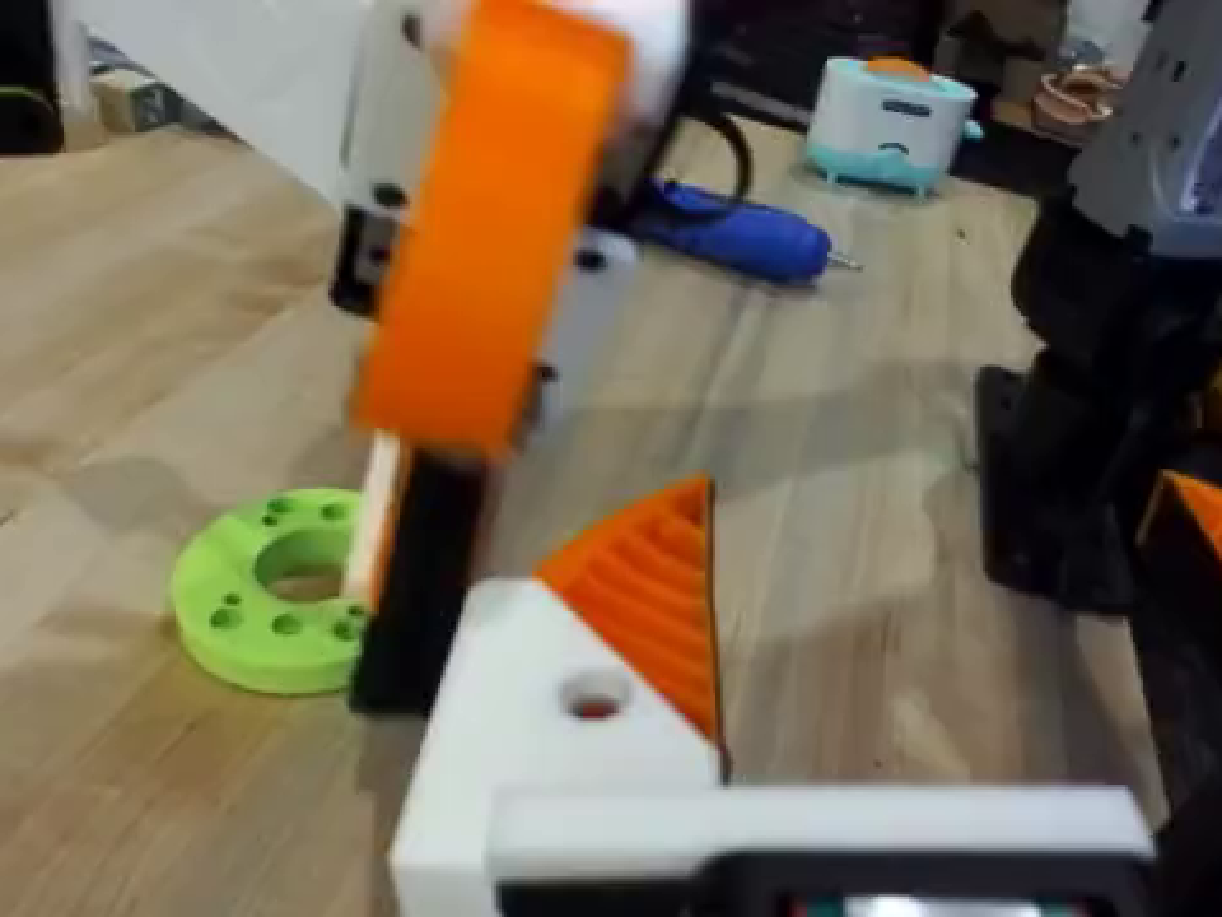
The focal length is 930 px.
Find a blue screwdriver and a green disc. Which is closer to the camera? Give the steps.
Blue screwdriver: at (762, 240), depth: about 61.0 cm
Green disc: at (276, 645), depth: about 30.1 cm
Compare the depths: 30.1 < 61.0
Answer: green disc
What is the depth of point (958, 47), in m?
1.907
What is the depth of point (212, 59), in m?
0.216
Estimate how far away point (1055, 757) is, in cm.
35.7
